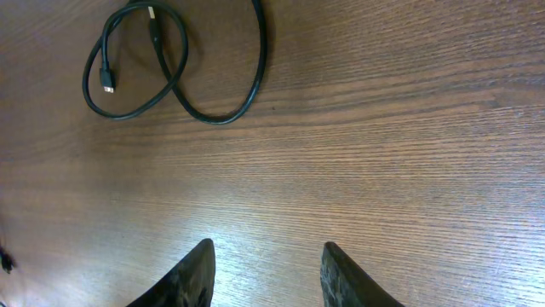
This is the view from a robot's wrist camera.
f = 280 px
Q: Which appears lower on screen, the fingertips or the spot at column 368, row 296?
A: the spot at column 368, row 296
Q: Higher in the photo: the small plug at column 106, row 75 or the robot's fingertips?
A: the small plug at column 106, row 75
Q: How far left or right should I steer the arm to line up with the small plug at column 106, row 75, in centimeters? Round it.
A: left by 19
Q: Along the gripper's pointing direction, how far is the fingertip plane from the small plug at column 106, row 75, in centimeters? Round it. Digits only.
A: 25
